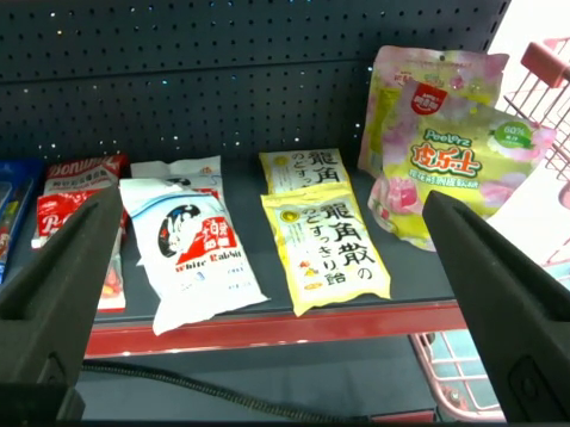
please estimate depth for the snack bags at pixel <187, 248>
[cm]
46.1
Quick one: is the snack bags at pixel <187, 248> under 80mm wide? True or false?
False.
